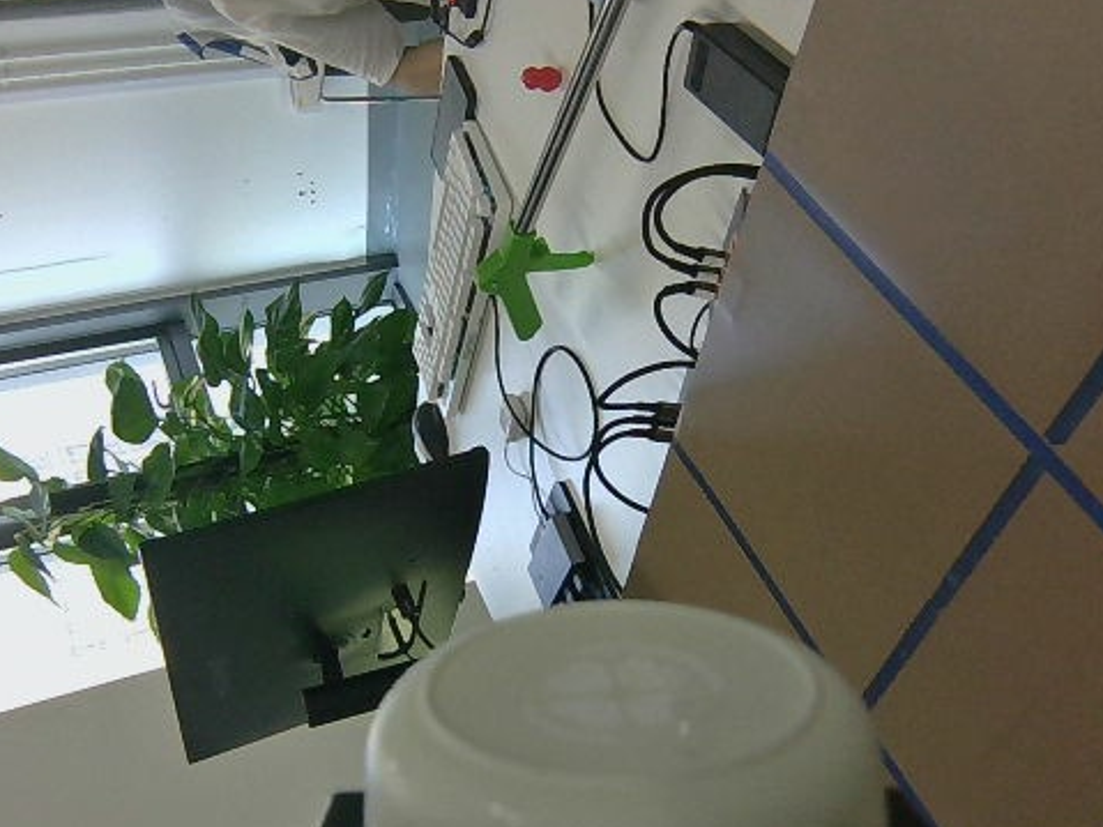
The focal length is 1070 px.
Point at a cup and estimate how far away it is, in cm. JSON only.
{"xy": [625, 795], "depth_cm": 10.5}
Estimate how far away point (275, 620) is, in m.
1.048
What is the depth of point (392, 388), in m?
2.908
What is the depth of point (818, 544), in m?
0.654
